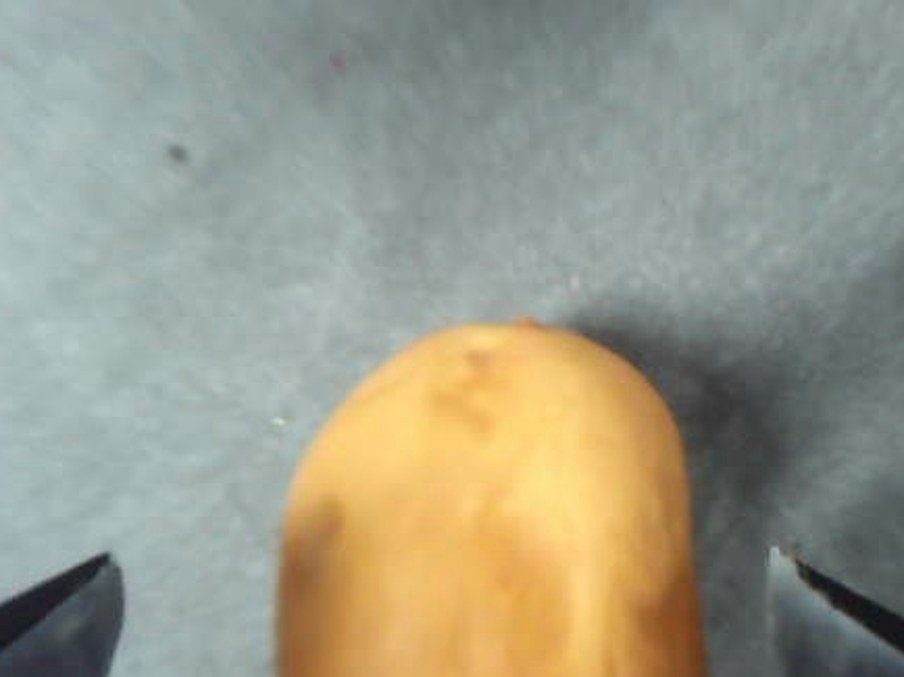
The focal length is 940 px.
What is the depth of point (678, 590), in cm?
12.0
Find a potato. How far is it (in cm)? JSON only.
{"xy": [494, 655], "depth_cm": 10.7}
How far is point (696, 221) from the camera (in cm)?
16.9
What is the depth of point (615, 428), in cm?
12.1
